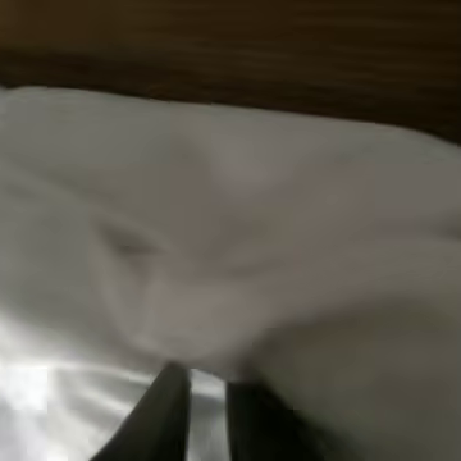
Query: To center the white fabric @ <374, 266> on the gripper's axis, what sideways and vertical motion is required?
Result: right: 3.2 centimeters; up: 3.2 centimeters
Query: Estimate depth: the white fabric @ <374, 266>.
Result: ~7.9 centimeters
